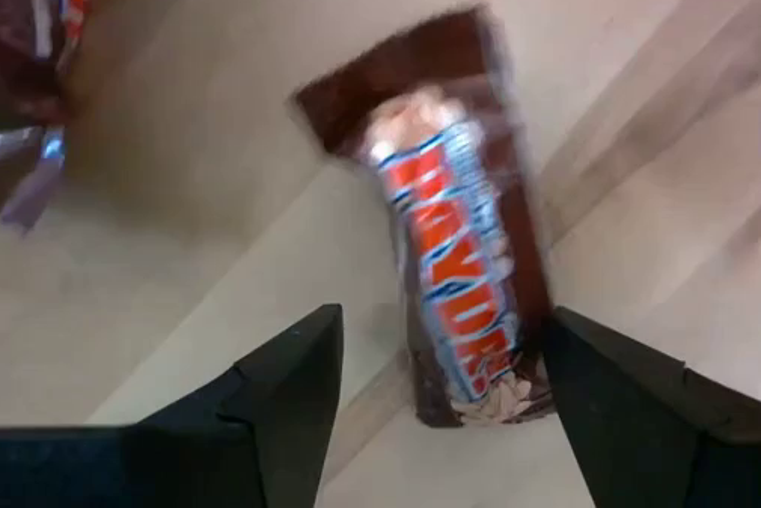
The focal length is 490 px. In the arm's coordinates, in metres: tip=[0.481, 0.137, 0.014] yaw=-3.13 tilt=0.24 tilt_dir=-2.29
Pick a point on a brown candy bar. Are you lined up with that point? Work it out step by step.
Brown candy bar: at (451, 213)
Where the gripper would land: (445, 326)
Gap right in the image ≈ -0.004 m
Gap up in the image ≈ 0.027 m
Image right, in the arm's axes = (cos(yaw), sin(yaw)) = (cos(-3.13), sin(-3.13)) = (-1.000, -0.012)
Image up, in the arm's axes = (-sin(yaw), cos(yaw)) = (0.012, -1.000)
Move = gap right × image right + gap up × image up = -0.004 × (-1.000, -0.012) + 0.027 × (0.012, -1.000) = (0.004, -0.027) m
New position = tip + move = (0.481, 0.137) + (0.004, -0.027) = (0.485, 0.110) m
Length of the move = √(0.004² + (-0.027)²) = 0.027 m
Lined up (within 0.02 m)? 0.027 ≥ 0.02, so no
